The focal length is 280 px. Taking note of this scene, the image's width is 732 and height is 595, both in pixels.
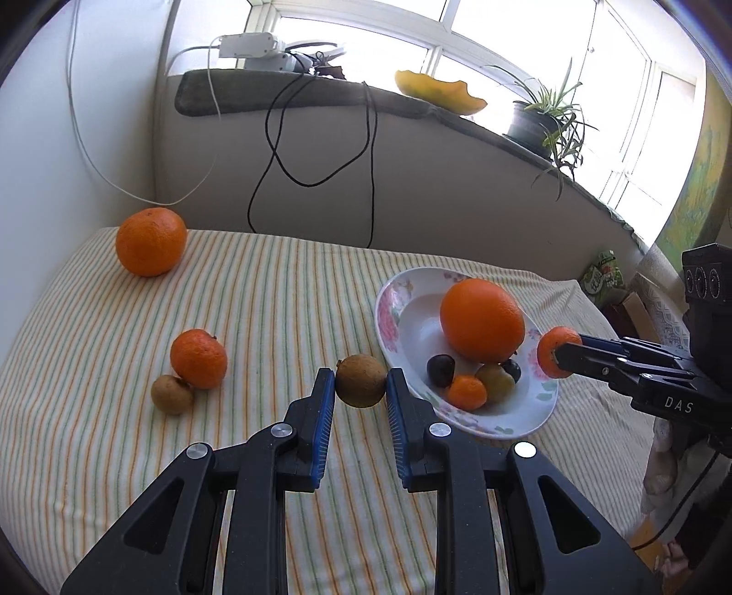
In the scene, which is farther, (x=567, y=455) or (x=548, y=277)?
(x=548, y=277)

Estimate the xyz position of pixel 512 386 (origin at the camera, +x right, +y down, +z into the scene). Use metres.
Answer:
(0.112, 0.060, 0.180)

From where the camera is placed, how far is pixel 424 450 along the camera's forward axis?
0.232ft

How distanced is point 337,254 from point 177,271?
168mm

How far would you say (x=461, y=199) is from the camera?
49.7 cm

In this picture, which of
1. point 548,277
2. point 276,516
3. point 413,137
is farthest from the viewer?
point 548,277

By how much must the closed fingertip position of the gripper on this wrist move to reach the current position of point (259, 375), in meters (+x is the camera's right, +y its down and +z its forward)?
(-0.067, 0.013, 0.044)

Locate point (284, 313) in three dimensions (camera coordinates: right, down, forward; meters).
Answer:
(-0.060, 0.007, 0.219)

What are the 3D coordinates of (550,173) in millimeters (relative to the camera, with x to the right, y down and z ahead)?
(417, -287, 464)

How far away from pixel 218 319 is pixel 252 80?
1.190 ft

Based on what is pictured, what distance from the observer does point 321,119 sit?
0.360 metres

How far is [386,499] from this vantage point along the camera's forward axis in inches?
5.18

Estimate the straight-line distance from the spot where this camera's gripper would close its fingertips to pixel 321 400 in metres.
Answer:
0.041

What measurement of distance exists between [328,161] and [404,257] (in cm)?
22.0

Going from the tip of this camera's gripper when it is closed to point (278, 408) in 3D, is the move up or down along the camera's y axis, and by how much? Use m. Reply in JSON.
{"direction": "down", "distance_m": 0.030}

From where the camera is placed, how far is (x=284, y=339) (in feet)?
0.657

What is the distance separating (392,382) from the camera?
0.105m

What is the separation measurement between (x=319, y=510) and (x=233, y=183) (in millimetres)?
461

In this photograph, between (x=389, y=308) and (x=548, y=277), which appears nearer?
(x=389, y=308)

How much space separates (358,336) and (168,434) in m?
0.158

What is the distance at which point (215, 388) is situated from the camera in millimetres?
158

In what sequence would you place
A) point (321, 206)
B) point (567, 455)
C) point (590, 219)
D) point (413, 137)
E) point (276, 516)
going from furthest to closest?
point (590, 219)
point (321, 206)
point (413, 137)
point (567, 455)
point (276, 516)

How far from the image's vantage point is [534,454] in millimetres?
61

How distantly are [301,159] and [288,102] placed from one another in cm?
9.9

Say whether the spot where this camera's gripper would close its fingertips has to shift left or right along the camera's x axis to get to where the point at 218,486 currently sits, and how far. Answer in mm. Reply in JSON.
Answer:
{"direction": "left", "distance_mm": 40}

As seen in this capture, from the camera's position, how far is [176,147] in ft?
1.100

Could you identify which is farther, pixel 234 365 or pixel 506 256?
pixel 506 256
